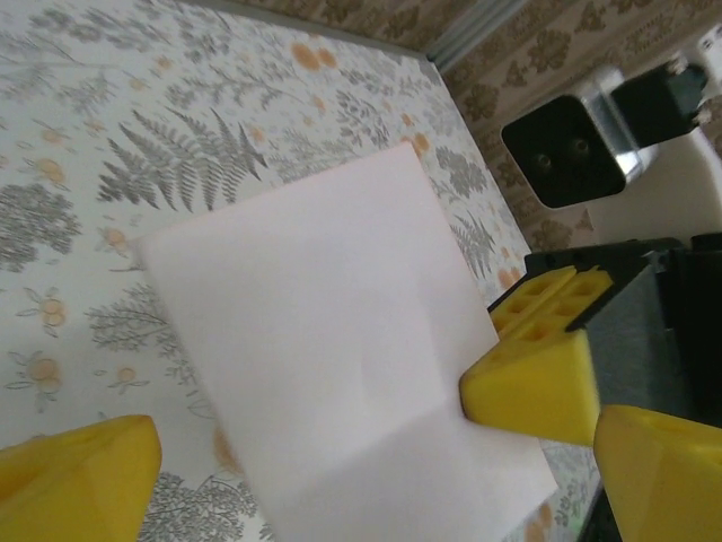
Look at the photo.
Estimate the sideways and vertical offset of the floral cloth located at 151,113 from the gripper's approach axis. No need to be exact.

Left: 18 cm, up: 3 cm.

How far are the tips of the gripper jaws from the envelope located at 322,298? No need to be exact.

4 cm.

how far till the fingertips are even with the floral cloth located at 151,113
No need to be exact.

30 cm.

